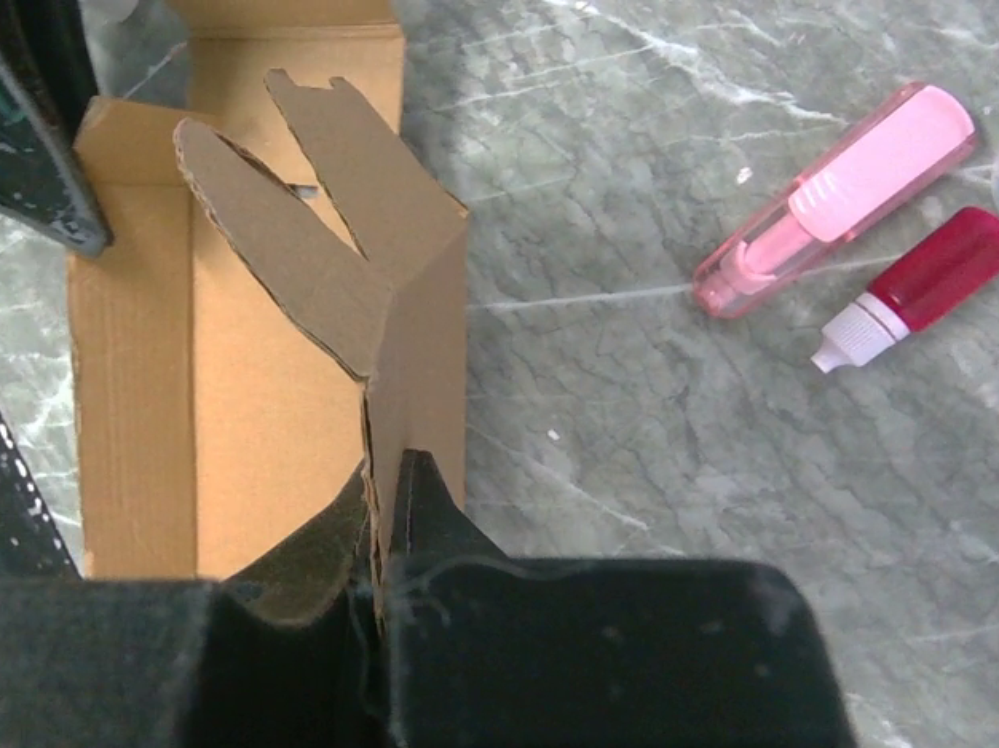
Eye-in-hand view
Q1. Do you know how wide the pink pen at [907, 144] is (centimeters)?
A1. 2.4 centimeters.

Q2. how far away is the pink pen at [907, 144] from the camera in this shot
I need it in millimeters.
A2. 195 millimeters.

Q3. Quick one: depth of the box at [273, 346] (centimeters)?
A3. 26.9 centimeters.

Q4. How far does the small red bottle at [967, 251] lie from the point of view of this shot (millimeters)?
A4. 191 millimeters.

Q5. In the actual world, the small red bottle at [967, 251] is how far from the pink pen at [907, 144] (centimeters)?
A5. 3.5 centimeters.

